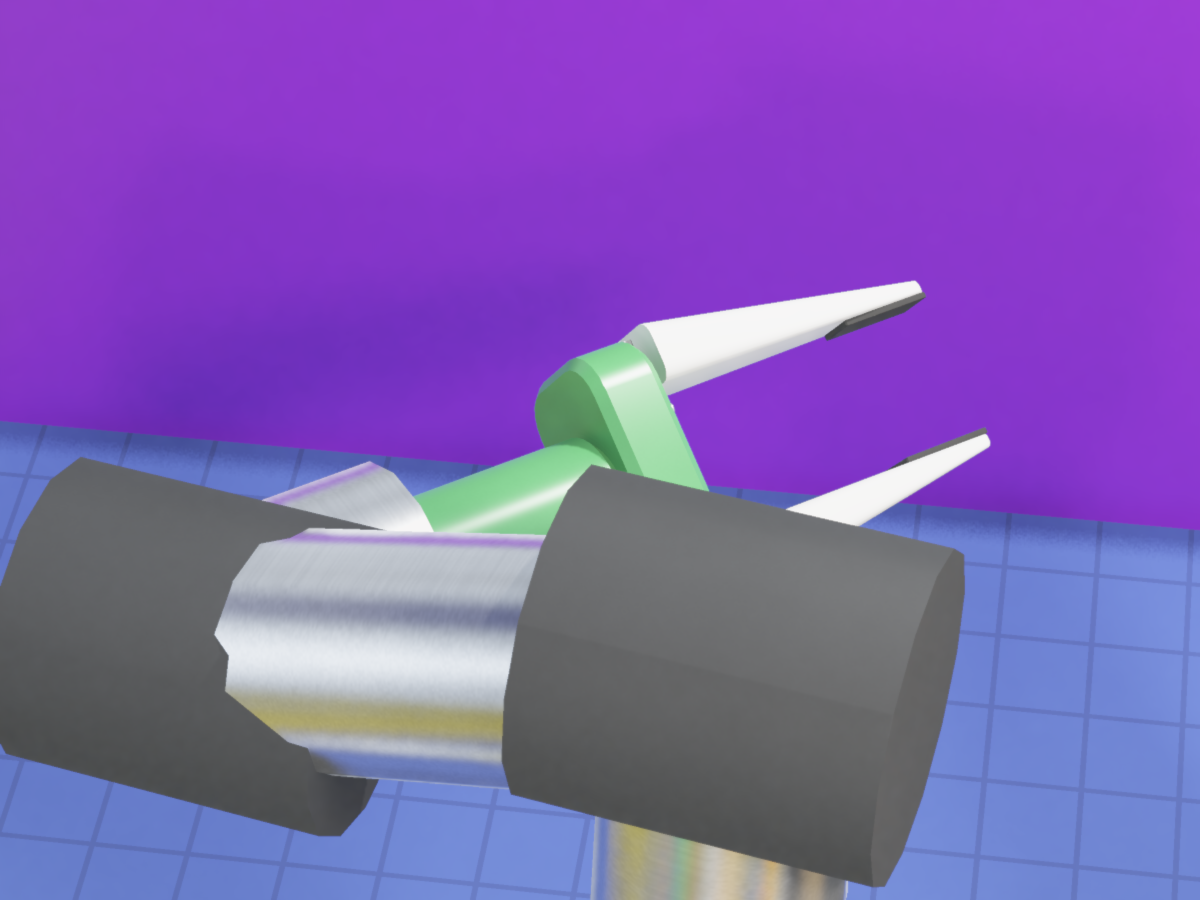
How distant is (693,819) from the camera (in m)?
0.999

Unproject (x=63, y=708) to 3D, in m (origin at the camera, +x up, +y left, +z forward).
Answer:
(-0.079, 0.164, 1.107)

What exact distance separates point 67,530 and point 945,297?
0.525 meters

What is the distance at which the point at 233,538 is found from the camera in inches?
43.53

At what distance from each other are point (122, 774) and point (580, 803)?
17.9 cm

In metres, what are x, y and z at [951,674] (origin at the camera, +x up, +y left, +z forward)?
(-0.066, -0.103, 1.055)

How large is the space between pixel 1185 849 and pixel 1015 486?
7.80 inches

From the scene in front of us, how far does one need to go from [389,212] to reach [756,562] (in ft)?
1.895

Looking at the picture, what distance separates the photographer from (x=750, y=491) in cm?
162.6

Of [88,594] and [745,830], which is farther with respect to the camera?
[88,594]

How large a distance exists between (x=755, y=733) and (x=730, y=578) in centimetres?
4.3

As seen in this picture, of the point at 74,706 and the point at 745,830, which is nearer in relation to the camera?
the point at 745,830

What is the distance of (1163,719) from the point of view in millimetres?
1529

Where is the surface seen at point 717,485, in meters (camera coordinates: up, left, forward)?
(-0.016, -0.053, 1.628)

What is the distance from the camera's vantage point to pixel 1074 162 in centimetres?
146.1

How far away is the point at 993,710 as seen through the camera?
1.534 meters

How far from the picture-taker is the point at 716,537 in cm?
99.7

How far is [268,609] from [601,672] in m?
0.139

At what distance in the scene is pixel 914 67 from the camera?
1438 millimetres

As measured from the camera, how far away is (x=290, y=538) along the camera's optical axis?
1105 millimetres
